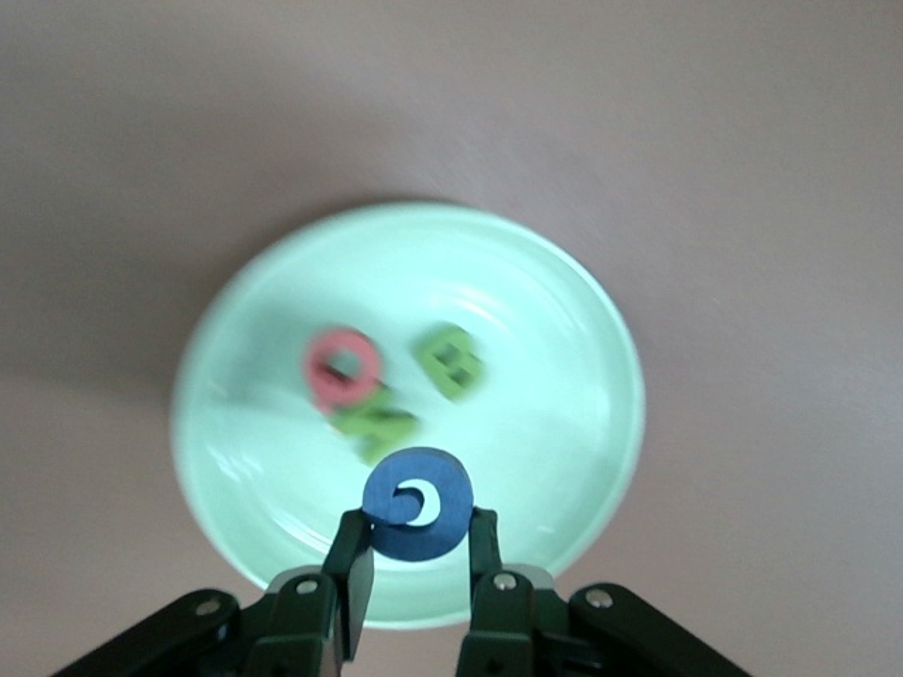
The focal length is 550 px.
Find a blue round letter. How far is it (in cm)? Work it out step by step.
Location: (418, 504)
Endpoints: (417, 447), (417, 562)
Span in the image = 562 - 447 = 115 px
Actual span: about 3.1 cm
Distance = focal length * actual span / span in the image = 550 * 3.1 / 115 = 14.8 cm
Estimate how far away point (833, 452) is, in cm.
30.5
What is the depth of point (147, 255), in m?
0.214
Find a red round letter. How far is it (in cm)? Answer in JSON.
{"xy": [344, 367], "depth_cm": 23.5}
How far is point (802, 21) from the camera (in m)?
0.232
